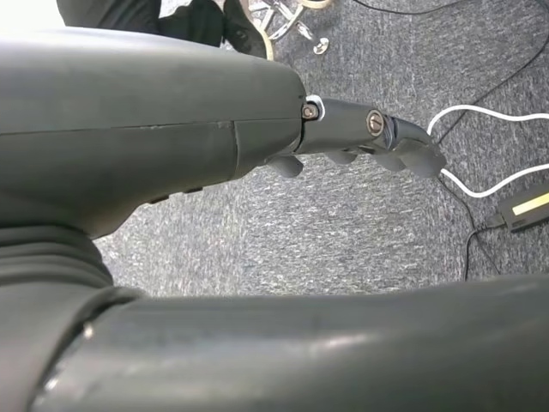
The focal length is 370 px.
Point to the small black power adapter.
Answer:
(539, 203)
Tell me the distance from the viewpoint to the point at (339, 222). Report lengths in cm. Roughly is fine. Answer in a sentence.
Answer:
From where the picture was taken, the point at (339, 222) is about 58 cm away.
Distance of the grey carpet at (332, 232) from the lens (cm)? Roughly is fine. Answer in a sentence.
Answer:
The range from the camera to the grey carpet at (332, 232) is 58 cm.
